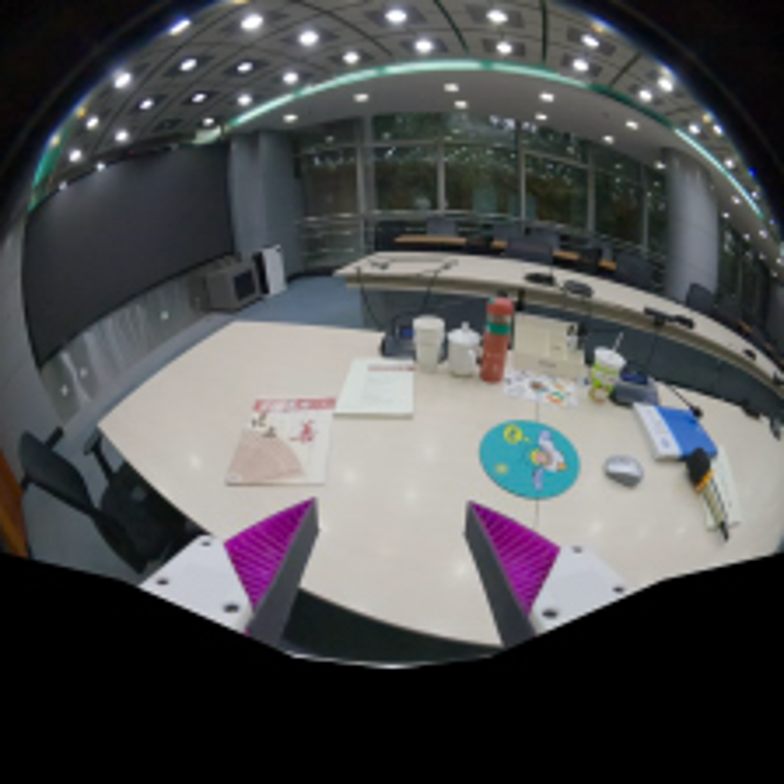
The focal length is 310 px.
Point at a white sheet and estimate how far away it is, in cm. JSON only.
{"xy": [376, 390], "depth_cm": 77.3}
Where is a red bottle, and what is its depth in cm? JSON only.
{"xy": [498, 337], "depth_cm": 72.8}
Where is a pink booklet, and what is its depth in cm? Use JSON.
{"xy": [285, 439], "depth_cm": 64.3}
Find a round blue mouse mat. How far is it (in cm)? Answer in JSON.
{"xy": [530, 456], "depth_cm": 56.7}
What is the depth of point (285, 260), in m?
4.743
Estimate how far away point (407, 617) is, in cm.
33.3
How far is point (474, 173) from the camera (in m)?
3.993
